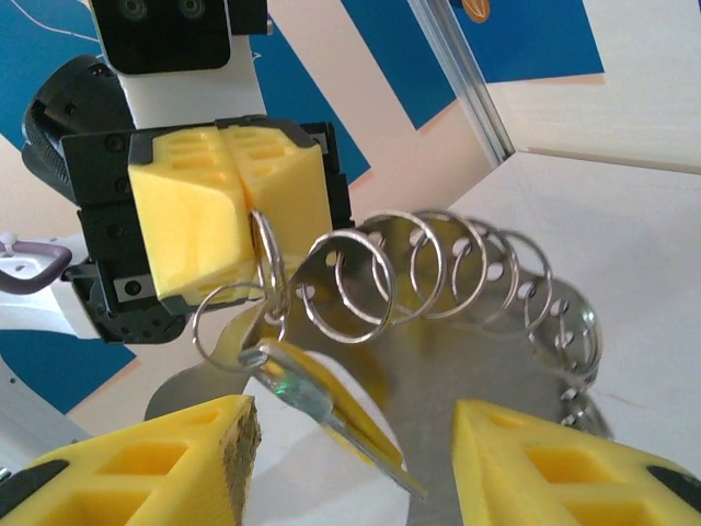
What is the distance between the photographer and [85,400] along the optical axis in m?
0.75

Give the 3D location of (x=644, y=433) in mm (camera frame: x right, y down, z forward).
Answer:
(236, 136, 339)

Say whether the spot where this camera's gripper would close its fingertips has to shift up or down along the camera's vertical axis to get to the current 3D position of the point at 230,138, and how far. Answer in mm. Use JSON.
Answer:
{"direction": "up", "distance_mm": 73}

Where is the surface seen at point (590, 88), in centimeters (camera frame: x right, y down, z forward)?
(33.0, -23.7, 57.9)

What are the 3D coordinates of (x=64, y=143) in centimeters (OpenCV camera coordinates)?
(-9.5, -4.0, 14.2)

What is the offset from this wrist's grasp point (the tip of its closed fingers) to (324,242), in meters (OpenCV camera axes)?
(-0.007, -0.039, 0.018)

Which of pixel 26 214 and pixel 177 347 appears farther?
pixel 177 347

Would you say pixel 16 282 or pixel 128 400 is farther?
pixel 128 400

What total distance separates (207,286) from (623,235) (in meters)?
0.54

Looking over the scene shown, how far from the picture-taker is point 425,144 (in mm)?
808

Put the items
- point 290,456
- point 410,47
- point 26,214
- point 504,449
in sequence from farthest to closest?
1. point 410,47
2. point 26,214
3. point 290,456
4. point 504,449

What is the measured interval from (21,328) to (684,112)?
67.4 cm

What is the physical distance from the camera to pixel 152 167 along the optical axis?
10.7 cm

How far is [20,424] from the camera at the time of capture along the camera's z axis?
0.40m

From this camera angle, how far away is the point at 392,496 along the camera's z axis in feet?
1.38

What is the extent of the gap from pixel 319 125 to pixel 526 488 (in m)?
0.16

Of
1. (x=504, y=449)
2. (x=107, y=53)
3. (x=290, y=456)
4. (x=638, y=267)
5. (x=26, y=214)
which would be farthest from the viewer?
(x=26, y=214)

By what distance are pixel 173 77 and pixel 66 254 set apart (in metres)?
0.18

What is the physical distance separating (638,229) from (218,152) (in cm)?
52.9

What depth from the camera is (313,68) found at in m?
0.70

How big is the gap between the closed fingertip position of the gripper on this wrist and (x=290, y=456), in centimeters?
50.4

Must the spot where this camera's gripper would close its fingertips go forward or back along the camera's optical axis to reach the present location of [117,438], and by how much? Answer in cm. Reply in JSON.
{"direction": "back", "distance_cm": 2.3}

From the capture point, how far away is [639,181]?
1.809 feet

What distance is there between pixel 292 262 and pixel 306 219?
13 millimetres

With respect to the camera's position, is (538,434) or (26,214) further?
(26,214)

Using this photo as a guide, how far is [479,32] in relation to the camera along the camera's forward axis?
694 mm

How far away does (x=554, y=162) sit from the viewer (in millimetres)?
698
